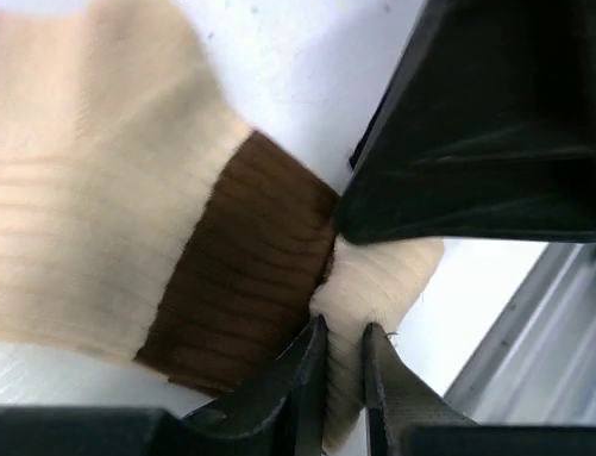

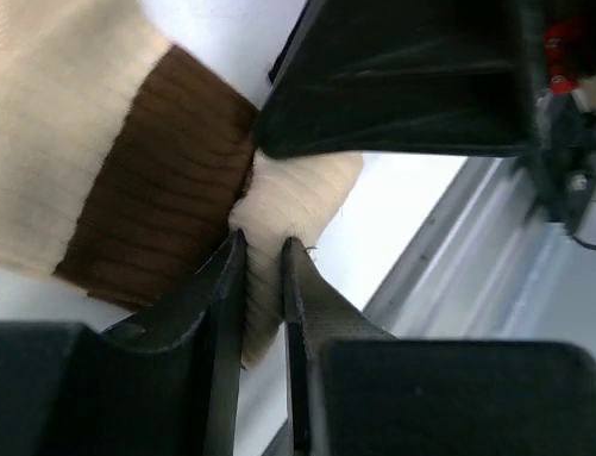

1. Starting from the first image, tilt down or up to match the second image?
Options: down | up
down
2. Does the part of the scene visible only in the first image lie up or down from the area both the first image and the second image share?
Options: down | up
up
